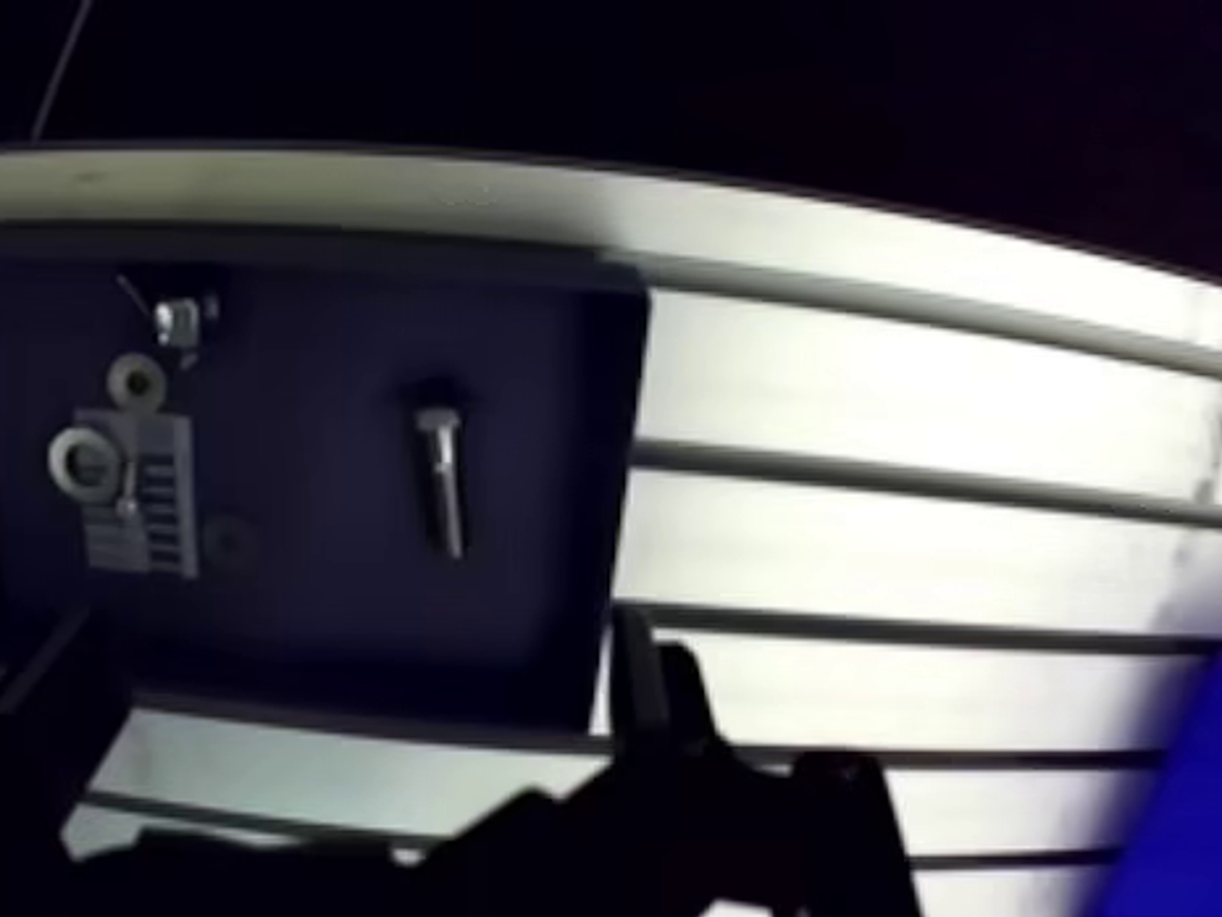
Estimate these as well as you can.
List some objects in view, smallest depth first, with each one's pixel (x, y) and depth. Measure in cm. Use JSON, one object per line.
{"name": "metal bolt", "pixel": [437, 426], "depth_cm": 24.4}
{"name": "metal washer", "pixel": [135, 382], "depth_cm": 25.6}
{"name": "metal washer", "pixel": [61, 453], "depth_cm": 26.2}

